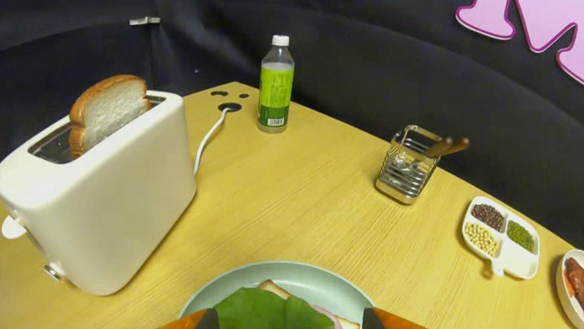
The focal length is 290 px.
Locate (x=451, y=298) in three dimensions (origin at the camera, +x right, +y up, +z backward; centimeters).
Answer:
(19.3, -17.8, -28.0)

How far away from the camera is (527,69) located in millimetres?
383

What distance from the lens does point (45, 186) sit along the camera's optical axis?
15.8 centimetres

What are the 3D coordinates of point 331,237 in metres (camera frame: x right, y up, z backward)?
(0.050, -0.103, -0.352)

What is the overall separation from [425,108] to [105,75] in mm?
924

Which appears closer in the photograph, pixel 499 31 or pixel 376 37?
pixel 499 31

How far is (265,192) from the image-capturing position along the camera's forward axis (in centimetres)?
40.8

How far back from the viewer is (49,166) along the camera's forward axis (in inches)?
6.95

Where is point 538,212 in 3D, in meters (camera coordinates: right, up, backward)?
(0.540, -0.097, -0.468)

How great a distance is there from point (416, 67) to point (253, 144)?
1.189 feet

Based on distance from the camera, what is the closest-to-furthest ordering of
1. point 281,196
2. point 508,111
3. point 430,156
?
point 430,156
point 281,196
point 508,111

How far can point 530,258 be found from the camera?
320 mm

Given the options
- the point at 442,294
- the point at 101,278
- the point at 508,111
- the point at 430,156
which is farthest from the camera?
the point at 508,111

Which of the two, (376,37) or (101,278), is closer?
(101,278)

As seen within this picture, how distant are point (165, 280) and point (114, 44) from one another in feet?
2.912

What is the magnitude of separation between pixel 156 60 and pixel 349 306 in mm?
1012

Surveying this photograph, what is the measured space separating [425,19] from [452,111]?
22.0 centimetres

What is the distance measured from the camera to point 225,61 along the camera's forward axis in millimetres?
818

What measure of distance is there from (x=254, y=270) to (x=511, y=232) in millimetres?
407

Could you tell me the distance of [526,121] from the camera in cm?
42.8

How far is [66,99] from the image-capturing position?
70.5 centimetres

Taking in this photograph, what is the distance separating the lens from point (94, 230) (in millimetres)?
202
